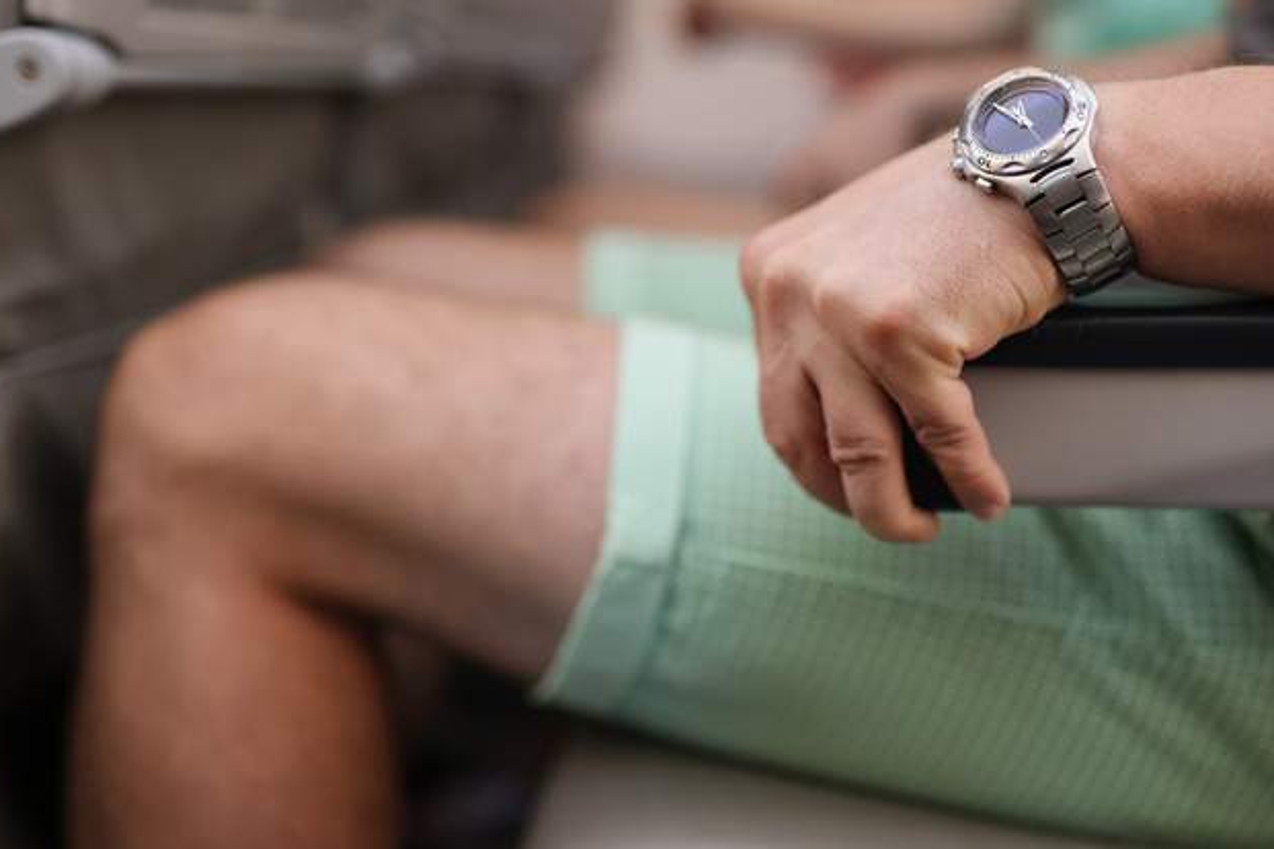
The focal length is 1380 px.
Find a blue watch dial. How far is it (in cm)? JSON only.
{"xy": [1020, 117], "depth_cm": 37.0}
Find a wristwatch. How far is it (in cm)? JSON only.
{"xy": [1047, 169], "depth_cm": 35.7}
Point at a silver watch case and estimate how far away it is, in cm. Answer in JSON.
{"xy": [1034, 158], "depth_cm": 35.8}
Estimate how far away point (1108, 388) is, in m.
0.364
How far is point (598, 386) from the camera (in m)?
0.461
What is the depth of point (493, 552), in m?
0.442
